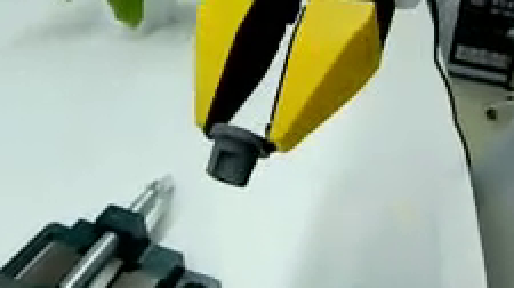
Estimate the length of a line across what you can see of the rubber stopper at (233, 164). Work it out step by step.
True span: about 1.6 cm
Endpoints: (227, 184), (245, 130)
Span in the image = sqrt((245 - 227)^2 + (184 - 130)^2) = 57 px
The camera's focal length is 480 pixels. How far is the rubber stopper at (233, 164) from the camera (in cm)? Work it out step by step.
Depth = focal length * true span / span in the image = 480 * 1.6 / 57 = 13.5 cm
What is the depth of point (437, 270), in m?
0.328
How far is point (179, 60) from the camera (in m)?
0.688
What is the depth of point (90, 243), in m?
0.294
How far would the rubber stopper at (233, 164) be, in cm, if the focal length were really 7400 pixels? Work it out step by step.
Depth = focal length * true span / span in the image = 7400 * 1.6 / 57 = 207.7 cm
